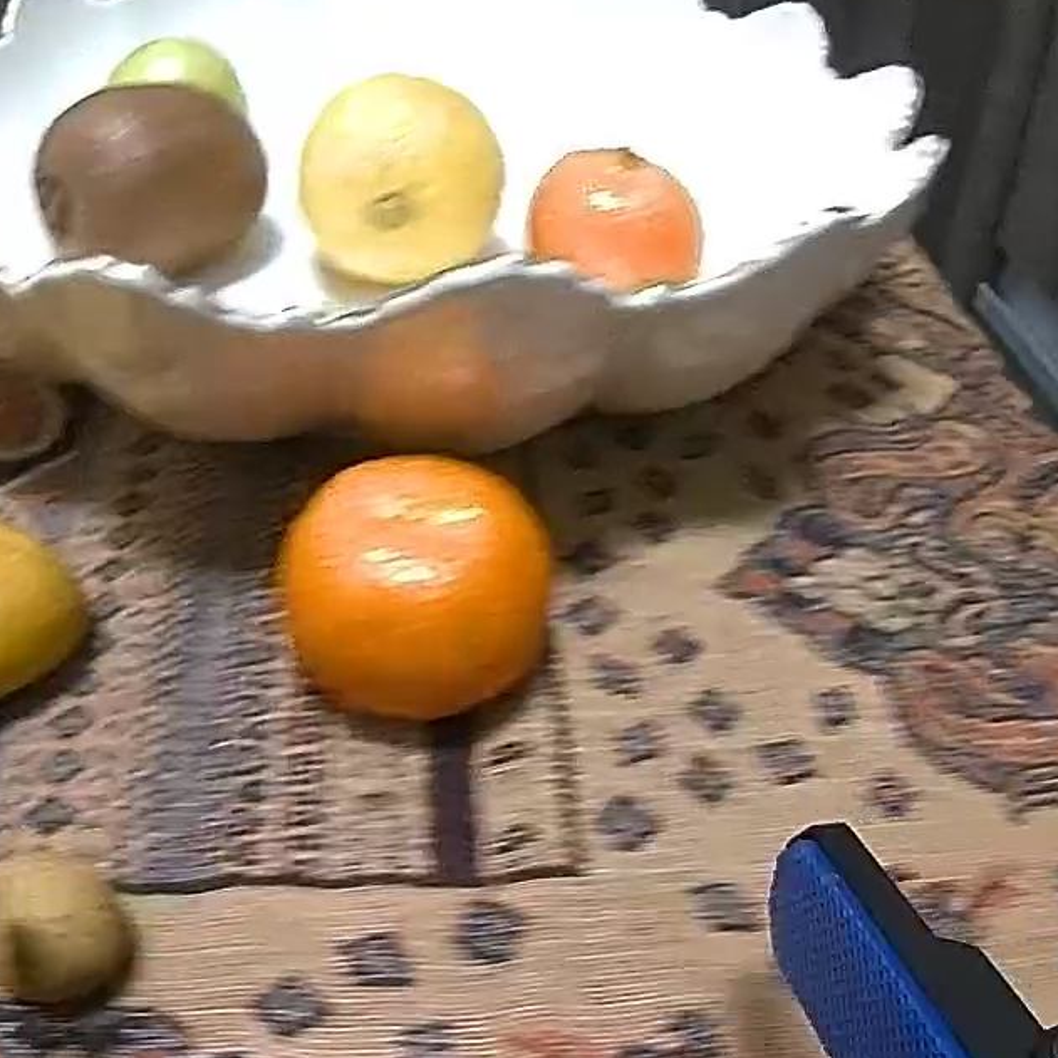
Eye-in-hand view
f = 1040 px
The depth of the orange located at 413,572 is sixteen centimetres.
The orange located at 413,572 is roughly four centimetres across.
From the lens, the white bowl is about twenty-six centimetres away.
